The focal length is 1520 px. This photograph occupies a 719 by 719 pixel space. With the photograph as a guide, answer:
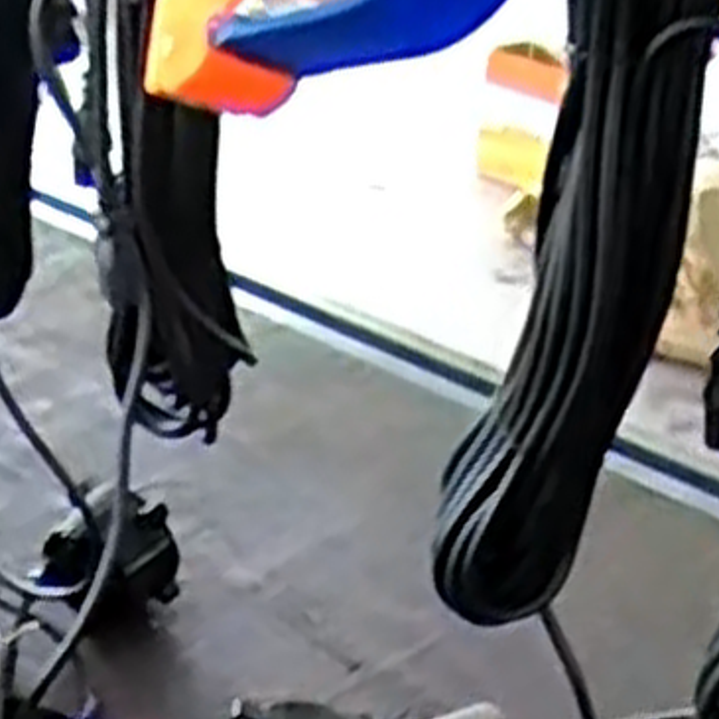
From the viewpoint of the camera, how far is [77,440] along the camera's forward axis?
4.768ft

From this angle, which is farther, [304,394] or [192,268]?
[304,394]

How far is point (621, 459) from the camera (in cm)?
136.5

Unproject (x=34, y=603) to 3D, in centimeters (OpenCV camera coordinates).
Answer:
(-23.4, 17.6, 107.6)

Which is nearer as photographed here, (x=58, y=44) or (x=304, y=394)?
(x=58, y=44)

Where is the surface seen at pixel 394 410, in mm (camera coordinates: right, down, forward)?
(37, 55, 1636)

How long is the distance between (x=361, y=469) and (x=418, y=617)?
295mm

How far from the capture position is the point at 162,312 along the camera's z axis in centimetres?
79.2

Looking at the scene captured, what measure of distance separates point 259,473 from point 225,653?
28.0 cm

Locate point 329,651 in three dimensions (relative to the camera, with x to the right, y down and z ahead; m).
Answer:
(-0.022, 0.217, 1.128)

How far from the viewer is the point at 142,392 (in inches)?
32.47

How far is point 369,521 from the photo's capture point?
131.2 cm

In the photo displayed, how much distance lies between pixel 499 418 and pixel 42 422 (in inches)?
35.41

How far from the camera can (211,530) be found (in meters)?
1.279

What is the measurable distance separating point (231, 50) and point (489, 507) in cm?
21.9

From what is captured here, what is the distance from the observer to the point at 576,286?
601 millimetres

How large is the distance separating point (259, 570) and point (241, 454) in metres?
0.192

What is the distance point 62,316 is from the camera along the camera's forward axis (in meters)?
1.759

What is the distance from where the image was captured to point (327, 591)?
1199 mm

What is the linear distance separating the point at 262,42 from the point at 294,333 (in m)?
1.144
